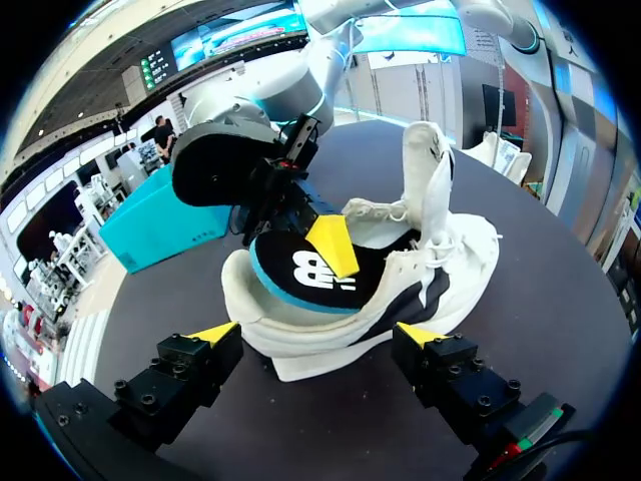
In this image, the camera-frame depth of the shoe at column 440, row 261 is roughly 14.0 cm.
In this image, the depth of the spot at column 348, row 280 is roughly 13.1 cm.
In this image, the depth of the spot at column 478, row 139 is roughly 139.6 cm.
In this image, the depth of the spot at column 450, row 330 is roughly 16.2 cm.
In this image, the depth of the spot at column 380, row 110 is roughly 413.8 cm.
